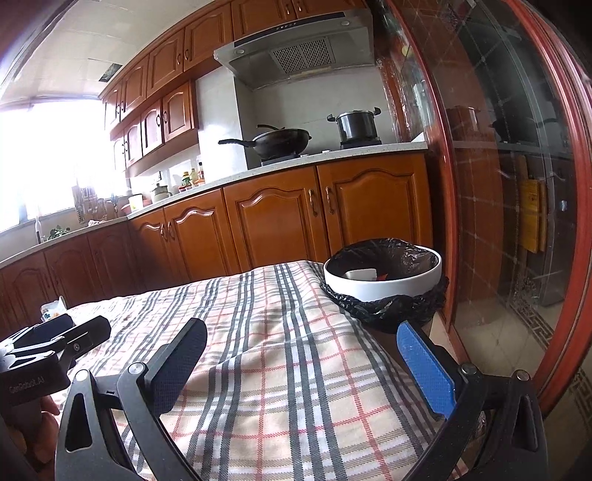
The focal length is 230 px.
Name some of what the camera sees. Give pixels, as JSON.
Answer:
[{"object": "bag", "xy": [51, 309]}, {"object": "bin", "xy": [383, 279]}]

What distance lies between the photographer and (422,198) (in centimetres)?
81.1

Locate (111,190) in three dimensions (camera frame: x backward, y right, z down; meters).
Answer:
(-1.449, -1.682, -0.558)

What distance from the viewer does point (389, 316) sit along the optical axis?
0.878ft

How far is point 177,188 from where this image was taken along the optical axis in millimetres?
1691

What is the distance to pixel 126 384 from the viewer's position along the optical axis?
0.169 ft

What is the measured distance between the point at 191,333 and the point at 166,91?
6.126 feet

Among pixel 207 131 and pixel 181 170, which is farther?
pixel 181 170

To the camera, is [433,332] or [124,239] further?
[124,239]

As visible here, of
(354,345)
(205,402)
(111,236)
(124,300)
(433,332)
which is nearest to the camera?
(205,402)

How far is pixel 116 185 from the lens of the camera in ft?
5.274

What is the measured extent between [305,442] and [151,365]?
120 mm

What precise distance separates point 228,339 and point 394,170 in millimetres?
839

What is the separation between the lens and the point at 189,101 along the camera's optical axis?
1.175 m

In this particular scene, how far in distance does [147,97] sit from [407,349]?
6.532ft

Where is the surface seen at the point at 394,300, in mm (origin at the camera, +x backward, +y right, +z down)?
(-269, 121, 61)

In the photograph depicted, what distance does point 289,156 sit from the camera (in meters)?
1.109

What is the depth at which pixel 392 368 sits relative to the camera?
7.24 inches
